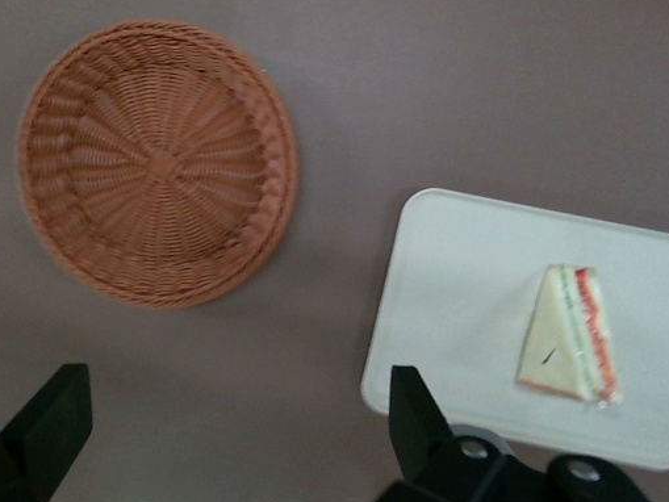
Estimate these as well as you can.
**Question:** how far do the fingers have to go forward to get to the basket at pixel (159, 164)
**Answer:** 15.9 in

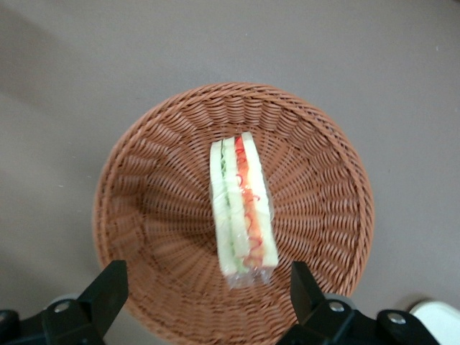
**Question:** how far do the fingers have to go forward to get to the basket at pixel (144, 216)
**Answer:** 6.5 in

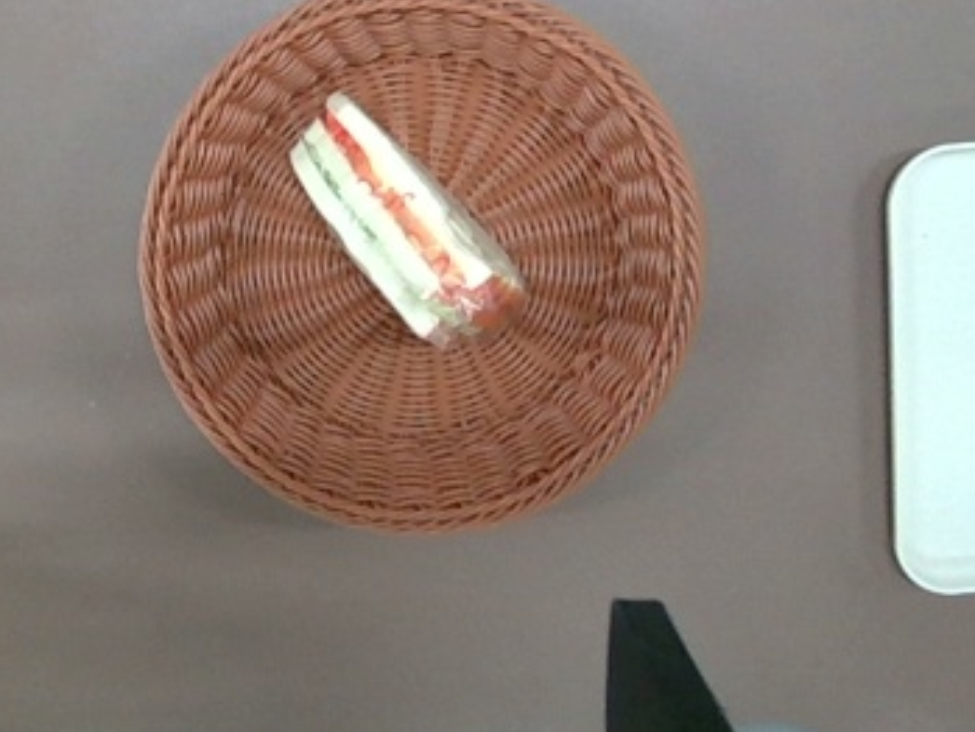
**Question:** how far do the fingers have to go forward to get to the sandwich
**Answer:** 14.2 in

